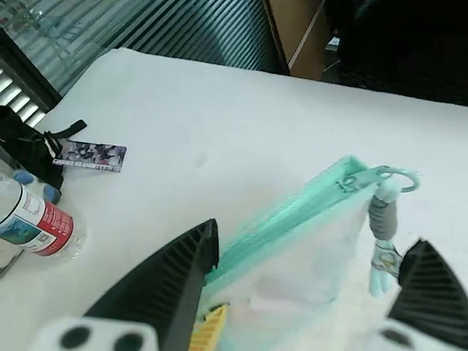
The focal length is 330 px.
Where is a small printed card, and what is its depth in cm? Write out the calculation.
Location: (88, 155)
Opposite edges: (60, 151), (123, 159)
Span in the image = √((123 - 60)² + (159 - 151)²) = 64 px
True span ≈ 10.8 cm
Depth = focal length · true span / span in the image = 330 · 10.8 / 64 = 55.7 cm
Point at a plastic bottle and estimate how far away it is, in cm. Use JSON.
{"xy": [33, 219], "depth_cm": 38.4}
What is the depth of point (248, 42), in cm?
113.7
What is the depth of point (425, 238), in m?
0.356
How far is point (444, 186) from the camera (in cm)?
38.2
